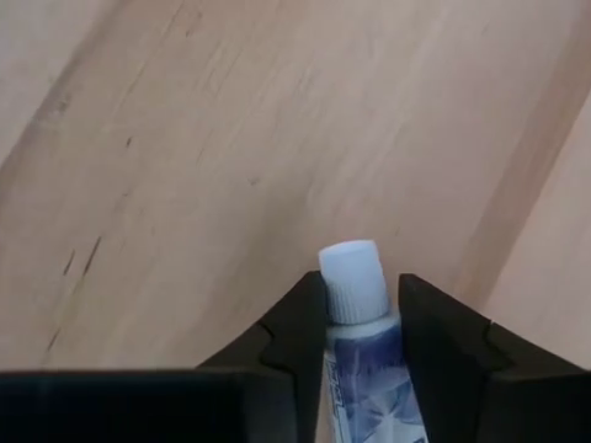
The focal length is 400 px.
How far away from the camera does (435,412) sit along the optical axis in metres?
0.077

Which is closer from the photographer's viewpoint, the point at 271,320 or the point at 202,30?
the point at 271,320

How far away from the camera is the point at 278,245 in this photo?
11.7cm

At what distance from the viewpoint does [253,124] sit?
0.385 ft

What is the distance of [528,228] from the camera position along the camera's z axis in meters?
0.124

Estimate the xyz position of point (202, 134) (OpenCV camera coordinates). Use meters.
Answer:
(-0.026, -0.025, 0.116)

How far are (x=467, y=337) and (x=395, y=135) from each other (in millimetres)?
72

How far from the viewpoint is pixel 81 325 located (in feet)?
0.369

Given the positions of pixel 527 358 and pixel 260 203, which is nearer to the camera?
pixel 527 358

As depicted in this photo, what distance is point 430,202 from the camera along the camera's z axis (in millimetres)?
121

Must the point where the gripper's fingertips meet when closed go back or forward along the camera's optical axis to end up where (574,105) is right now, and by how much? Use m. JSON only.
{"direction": "forward", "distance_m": 0.018}

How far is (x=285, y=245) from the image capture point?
11.7cm

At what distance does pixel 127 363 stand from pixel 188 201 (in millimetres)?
48

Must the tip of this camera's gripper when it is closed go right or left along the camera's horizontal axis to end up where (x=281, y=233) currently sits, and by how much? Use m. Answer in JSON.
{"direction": "left", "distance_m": 0.023}

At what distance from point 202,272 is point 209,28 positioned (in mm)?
70

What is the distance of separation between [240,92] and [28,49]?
0.057 metres

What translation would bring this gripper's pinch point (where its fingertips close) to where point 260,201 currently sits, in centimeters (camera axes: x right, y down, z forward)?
(-2.9, -2.6, 0.9)

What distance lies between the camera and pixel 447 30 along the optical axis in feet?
0.403

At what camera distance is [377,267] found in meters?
0.102

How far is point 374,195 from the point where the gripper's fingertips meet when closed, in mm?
31

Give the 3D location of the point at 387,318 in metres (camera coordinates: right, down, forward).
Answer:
(0.023, 0.025, 0.100)

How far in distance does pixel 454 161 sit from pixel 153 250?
0.309 ft

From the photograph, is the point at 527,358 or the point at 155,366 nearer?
the point at 527,358

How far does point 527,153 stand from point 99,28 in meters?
0.134

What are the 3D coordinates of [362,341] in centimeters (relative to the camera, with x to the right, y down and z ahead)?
(1.7, 3.0, 9.7)
